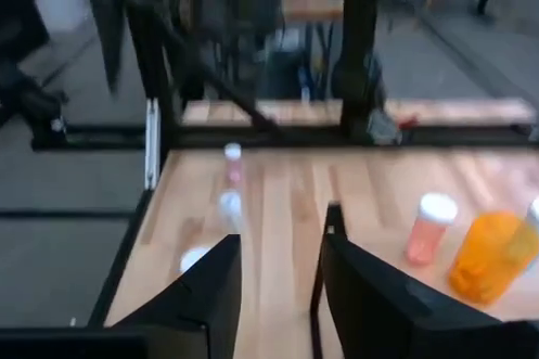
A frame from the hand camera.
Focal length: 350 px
Prompt: How much reach is still needed along the approach axis to get level with the orange bottle at column 500, row 247 (inches)?
Response: Approximately 4.5 inches

Prompt: Forward distance along the gripper's pointing direction, fingertips to the white cap at column 437, row 205 (inches)?
Response: Approximately 5.9 inches

Prompt: Estimate how far the white cap at column 437, row 205 sits to the left or right of the gripper tips. Give it in inches.
Response: Right 5.0 inches

Prompt: In the left-right direction, how far is the orange bottle at column 500, row 247 from the fingers (inches)?
Response: Right 6.1 inches

